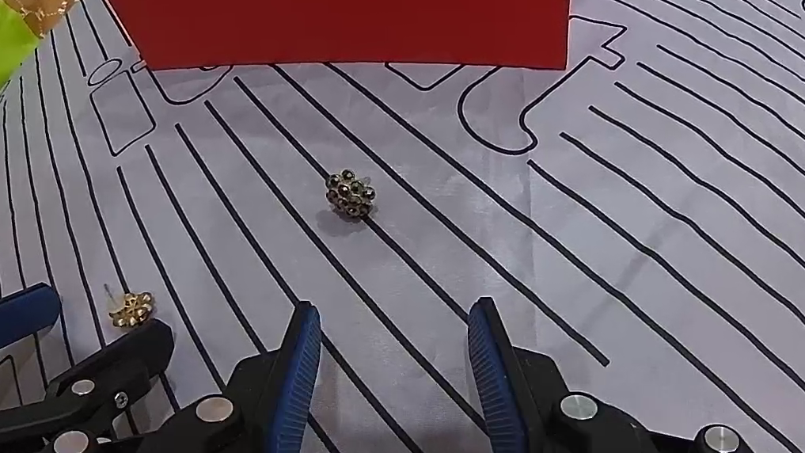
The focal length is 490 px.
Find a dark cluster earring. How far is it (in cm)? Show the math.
Position in the image: (351, 196)
Edges: (325, 180), (373, 210)
Size in pixels = √((373 - 325)² + (210 - 180)²) = 57 px
Real size ≈ 1.9 cm
Distance = focal length · real size / size in pixels = 490 · 1.9 / 57 = 16.3 cm
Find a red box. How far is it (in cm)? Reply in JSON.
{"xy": [351, 4], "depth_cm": 19.3}
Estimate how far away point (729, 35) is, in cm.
19.0
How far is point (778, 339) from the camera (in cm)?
11.3
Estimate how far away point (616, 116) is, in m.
0.176
